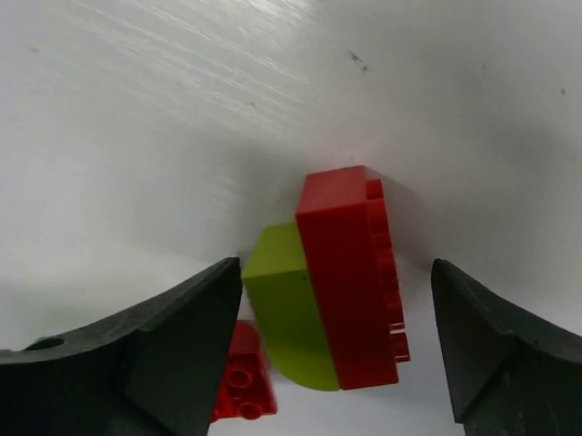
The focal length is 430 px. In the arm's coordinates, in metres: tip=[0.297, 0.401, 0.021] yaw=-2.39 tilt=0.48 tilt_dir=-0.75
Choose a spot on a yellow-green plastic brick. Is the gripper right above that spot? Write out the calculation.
Yellow-green plastic brick: at (286, 321)
Going straight down, the gripper lands at: (334, 269)
Offset right in the picture ≈ -0.012 m
Offset up in the picture ≈ -0.001 m
Picture right, in the arm's axes = (cos(yaw), sin(yaw)) = (cos(-2.39), sin(-2.39)) = (-0.731, -0.683)
Picture up, in the arm's axes = (-sin(yaw), cos(yaw)) = (0.683, -0.731)
Move = offset right · picture right + offset up · picture up = -0.012 · (-0.731, -0.683) + (-0.001) · (0.683, -0.731) = (0.008, 0.009) m
New position = tip + move = (0.297, 0.401) + (0.008, 0.009) = (0.305, 0.410) m
Length of the move = √(0.008² + 0.009²) = 0.012 m
Lined up (within 0.02 m)? 0.012 < 0.02, so yes
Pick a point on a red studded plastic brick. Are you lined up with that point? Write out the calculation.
Red studded plastic brick: at (348, 272)
Going straight down, the gripper lands at: (334, 269)
Offset right in the picture ≈ 0.007 m
Offset up in the picture ≈ 0.016 m
Picture right, in the arm's axes = (cos(yaw), sin(yaw)) = (cos(-2.39), sin(-2.39)) = (-0.731, -0.683)
Picture up, in the arm's axes = (-sin(yaw), cos(yaw)) = (0.683, -0.731)
Move = offset right · picture right + offset up · picture up = 0.007 · (-0.731, -0.683) + 0.016 · (0.683, -0.731) = (0.006, -0.016) m
New position = tip + move = (0.297, 0.401) + (0.006, -0.016) = (0.303, 0.385) m
Length of the move = √(0.006² + (-0.016)²) = 0.017 m
Lined up (within 0.02 m)? 0.017 < 0.02, so yes
